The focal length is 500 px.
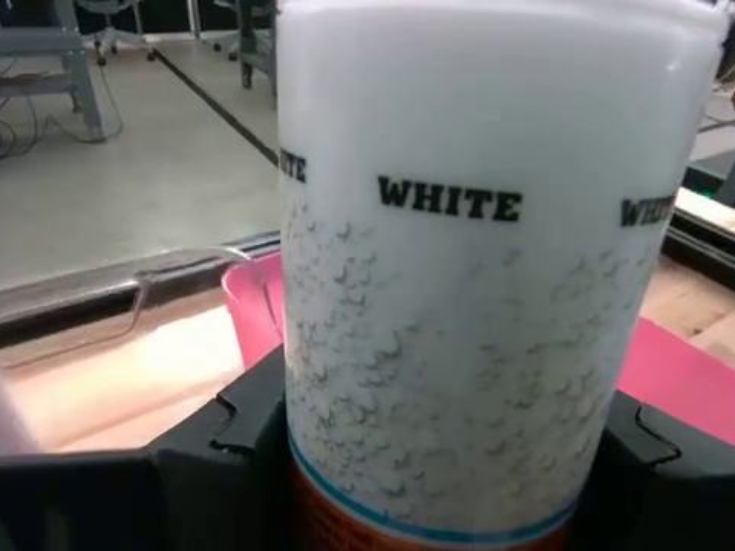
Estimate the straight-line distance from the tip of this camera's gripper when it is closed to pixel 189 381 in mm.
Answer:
246

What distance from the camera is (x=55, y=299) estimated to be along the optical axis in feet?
1.083

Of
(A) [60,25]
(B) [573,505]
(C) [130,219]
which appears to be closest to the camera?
(B) [573,505]

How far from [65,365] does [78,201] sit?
200.4cm

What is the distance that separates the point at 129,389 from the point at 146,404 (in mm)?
17

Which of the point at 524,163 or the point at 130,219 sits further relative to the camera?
the point at 130,219

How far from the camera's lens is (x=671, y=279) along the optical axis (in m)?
0.450

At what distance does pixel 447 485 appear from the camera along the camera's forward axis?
62 mm

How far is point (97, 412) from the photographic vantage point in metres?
0.291

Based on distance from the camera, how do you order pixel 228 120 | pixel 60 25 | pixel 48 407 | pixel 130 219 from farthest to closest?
pixel 228 120
pixel 60 25
pixel 130 219
pixel 48 407

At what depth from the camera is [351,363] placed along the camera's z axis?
0.061 meters

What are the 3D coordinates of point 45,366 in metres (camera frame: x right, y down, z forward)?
(-0.204, 0.058, 0.316)

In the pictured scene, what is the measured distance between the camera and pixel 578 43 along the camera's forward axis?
44 millimetres

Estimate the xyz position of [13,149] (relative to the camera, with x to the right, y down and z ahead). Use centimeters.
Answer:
(-169.0, -60.3, 239.7)

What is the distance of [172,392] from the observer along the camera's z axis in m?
0.308

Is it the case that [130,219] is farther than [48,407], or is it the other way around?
[130,219]

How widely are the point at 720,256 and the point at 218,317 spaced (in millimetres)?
457

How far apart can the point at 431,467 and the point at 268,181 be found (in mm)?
2362

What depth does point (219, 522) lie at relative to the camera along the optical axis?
51 mm

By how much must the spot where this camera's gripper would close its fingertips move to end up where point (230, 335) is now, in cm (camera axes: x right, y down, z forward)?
(-10.9, 2.2, 24.1)

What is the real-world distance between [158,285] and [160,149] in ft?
7.894

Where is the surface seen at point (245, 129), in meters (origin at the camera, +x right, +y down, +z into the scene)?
(-0.675, -0.814, 2.783)

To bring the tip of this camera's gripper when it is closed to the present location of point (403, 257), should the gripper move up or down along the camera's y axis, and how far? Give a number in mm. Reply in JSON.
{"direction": "up", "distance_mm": 22}

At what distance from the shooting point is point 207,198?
2.141 meters

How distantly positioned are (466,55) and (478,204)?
1.4 centimetres

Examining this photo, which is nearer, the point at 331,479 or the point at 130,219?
the point at 331,479

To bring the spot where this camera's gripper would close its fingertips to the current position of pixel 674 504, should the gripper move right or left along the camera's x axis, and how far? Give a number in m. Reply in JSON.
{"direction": "right", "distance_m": 0.021}
